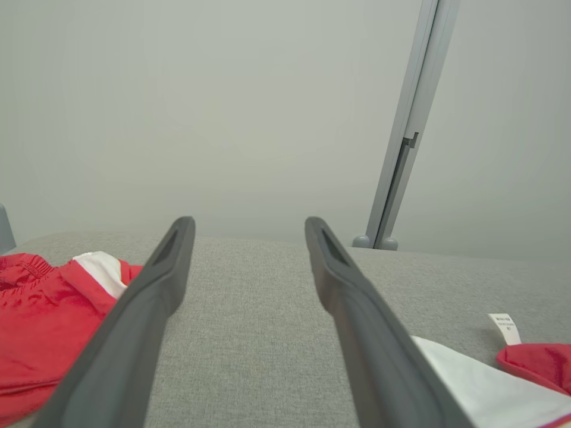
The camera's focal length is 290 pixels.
What is the true 3D distance from the surface at 223,173 to the surface at 82,46?
A) 12.5 centimetres B) 22.1 centimetres C) 68.8 centimetres D) 39.0 centimetres
-> D) 39.0 centimetres
how far away is the surface at 264,207 from the surface at 532,370
A) 54.7 centimetres B) 119.6 centimetres
-> A) 54.7 centimetres
How far off is the surface at 163,188 from the surface at 560,271?
A) 75.5 centimetres B) 36.4 centimetres
-> A) 75.5 centimetres
From the camera's viewpoint, is the surface at 532,370 closer in than the surface at 163,188?
A) No B) Yes
-> B) Yes
Could you estimate how far the surface at 223,173 is from the camera?
A) 26.1 centimetres B) 107.0 centimetres C) 66.9 centimetres D) 41.8 centimetres
-> C) 66.9 centimetres
Figure out whether the surface at 264,207 or the surface at 560,271 is nearer the camera.
A) the surface at 264,207 B) the surface at 560,271
-> B) the surface at 560,271
Where along the depth axis is the surface at 82,46, counting from the camera?
A) 54.4 centimetres B) 110.0 centimetres
-> A) 54.4 centimetres
So is the surface at 6,103 further from the camera than 28 centimetres, would you say?
A) No B) Yes
-> B) Yes
